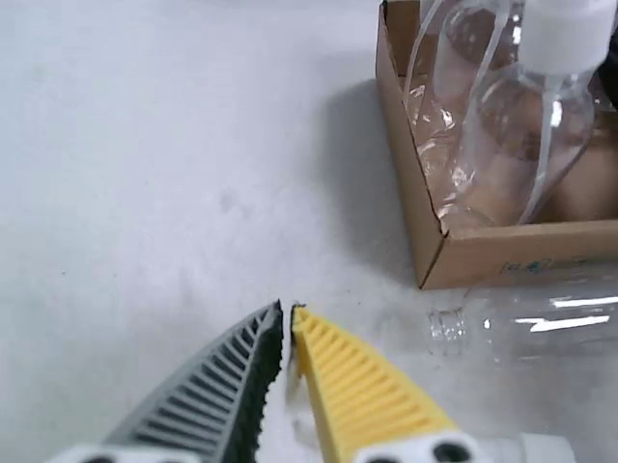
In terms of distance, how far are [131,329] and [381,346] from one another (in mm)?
119

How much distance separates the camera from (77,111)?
0.930 feet

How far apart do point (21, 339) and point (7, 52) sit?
0.229 meters

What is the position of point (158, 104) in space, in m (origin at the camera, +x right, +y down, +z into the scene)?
(-0.097, -0.084, 0.281)

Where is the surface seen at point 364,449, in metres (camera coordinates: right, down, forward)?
(0.010, 0.040, 0.081)

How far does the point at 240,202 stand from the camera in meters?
0.241

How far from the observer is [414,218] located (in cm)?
20.2

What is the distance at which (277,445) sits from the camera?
184 millimetres

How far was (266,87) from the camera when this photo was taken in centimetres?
28.1

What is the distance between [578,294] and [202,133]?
0.218 meters

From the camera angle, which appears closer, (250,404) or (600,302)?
(250,404)

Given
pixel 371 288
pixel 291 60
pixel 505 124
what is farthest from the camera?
pixel 291 60

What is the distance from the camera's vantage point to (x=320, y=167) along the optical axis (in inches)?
9.75

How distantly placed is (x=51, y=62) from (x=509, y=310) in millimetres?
334

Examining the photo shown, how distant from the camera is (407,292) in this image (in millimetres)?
209

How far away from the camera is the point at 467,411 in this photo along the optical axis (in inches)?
7.25

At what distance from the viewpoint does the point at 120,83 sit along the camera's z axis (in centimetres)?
29.4

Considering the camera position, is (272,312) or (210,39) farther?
(210,39)

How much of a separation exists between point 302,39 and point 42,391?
0.258 meters

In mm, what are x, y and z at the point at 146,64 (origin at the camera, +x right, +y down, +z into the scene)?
(-112, -118, 301)

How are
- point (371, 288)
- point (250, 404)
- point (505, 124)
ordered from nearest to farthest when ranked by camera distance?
point (250, 404)
point (505, 124)
point (371, 288)

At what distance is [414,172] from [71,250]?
0.598 ft
